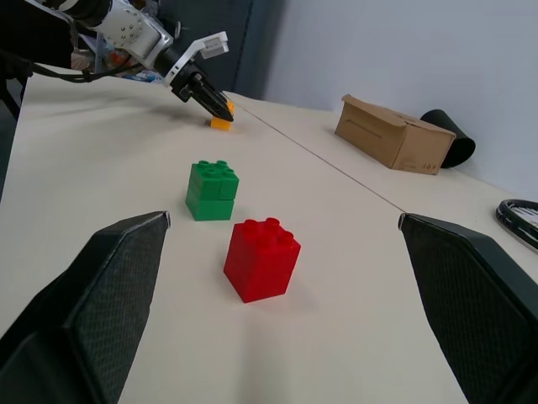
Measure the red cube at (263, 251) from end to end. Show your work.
True span ≈ 5.2 cm
Edge pixels: (251, 300), (272, 218)
Span in pixels = sqrt((272 - 251)^2 + (300 - 218)^2) = 85 px
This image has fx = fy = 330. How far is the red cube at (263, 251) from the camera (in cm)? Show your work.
Distance from the camera = focal length * true span / span in pixels = 330 * 5.2 / 85 = 20.2 cm
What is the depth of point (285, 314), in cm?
20.0
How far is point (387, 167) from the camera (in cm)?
58.7
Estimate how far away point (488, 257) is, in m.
0.066
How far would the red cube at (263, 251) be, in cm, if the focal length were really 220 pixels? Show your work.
Distance from the camera = focal length * true span / span in pixels = 220 * 5.2 / 85 = 13.5 cm
